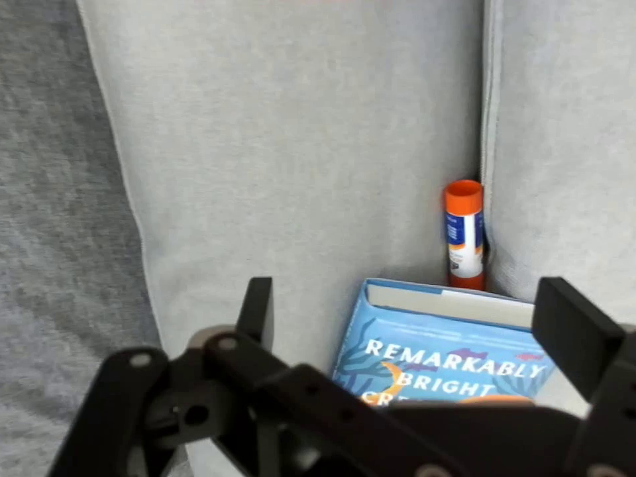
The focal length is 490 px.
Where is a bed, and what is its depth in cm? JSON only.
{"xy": [6, 232], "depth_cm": 50.1}
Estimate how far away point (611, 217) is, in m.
0.306
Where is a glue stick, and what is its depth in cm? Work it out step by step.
Pixel: (465, 232)
Endpoints: (447, 235), (483, 234)
Span in the image = sqrt((483 - 447)**2 + (235 - 234)**2) = 36 px
Actual span ~ 2.8 cm
Distance from the camera = focal length * actual span / span in the image = 490 * 2.8 / 36 = 38.1 cm
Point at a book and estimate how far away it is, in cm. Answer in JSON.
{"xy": [450, 364], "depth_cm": 36.4}
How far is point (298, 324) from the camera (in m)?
0.376
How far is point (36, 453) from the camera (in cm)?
62.2
